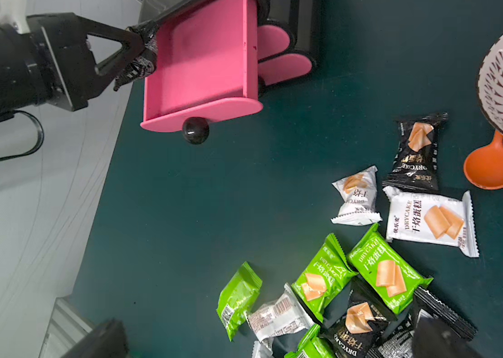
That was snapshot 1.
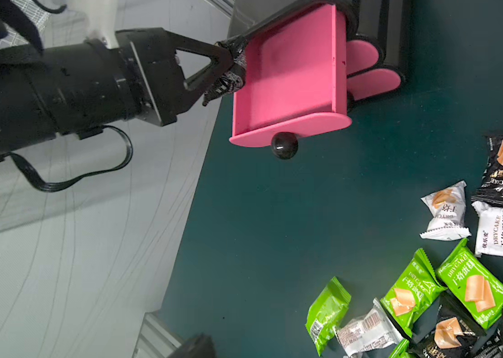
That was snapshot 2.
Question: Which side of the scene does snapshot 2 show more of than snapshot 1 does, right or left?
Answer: left

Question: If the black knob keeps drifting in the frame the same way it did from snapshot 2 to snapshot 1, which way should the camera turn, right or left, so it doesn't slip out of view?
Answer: left

